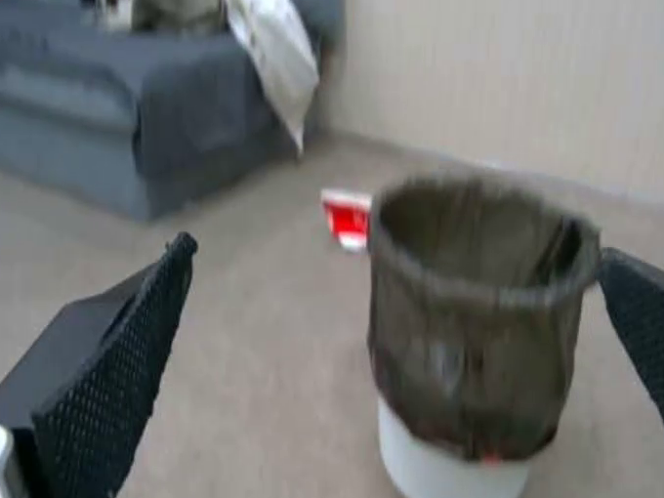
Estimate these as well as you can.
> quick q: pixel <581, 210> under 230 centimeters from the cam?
Yes
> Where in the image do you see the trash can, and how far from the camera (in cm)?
<474, 348>, 43.9 centimeters
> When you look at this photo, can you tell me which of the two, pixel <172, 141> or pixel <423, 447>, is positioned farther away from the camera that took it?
Pixel <172, 141> is deeper.
